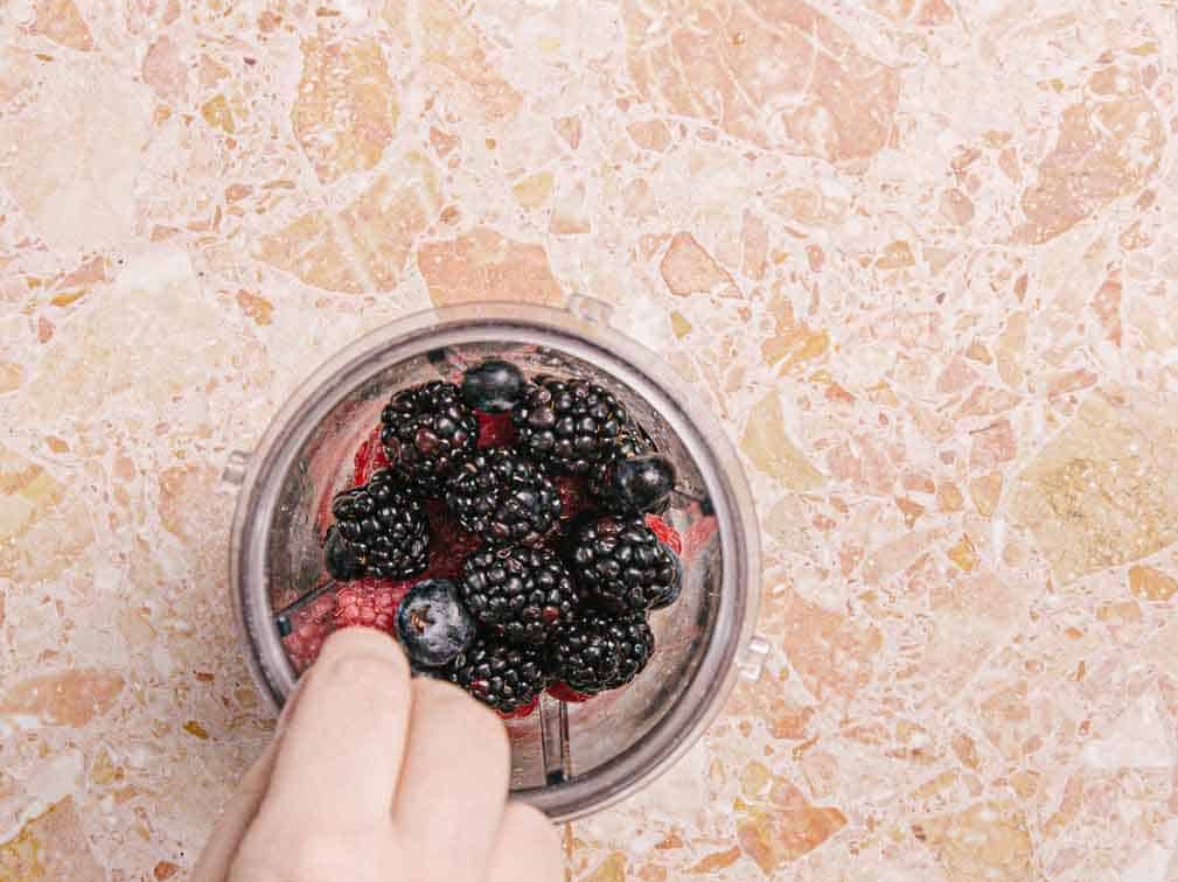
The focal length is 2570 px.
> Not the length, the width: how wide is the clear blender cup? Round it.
4 inches
